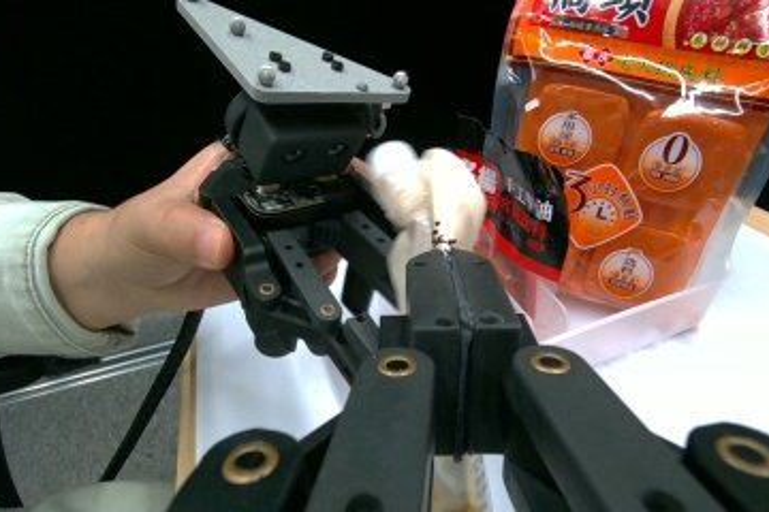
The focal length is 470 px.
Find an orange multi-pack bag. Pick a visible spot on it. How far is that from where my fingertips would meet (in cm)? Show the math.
Where the fingertips would meet: pixel (444, 282), depth ≈ 11.2 cm
Orange multi-pack bag: pixel (654, 90), depth ≈ 28.9 cm
Forward = object depth − fingertip depth = 28.9 − 11.2 = 17.7 cm
Right of the fingertips ≈ 14.6 cm
Down from the fingertips ≈ -11.0 cm
Distance = √(forward² + right² + down²) = √(17.7² + 14.6² + (-11.0)²) = 25.4 cm
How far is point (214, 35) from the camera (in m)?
0.169
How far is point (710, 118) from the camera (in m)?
0.280
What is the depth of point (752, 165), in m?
0.285
